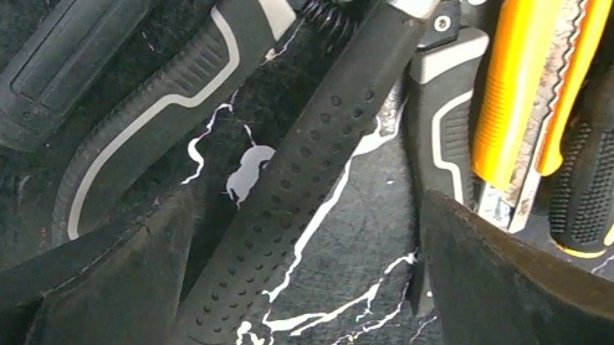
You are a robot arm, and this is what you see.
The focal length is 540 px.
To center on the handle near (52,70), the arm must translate left.
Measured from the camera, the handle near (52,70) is thirteen centimetres away.
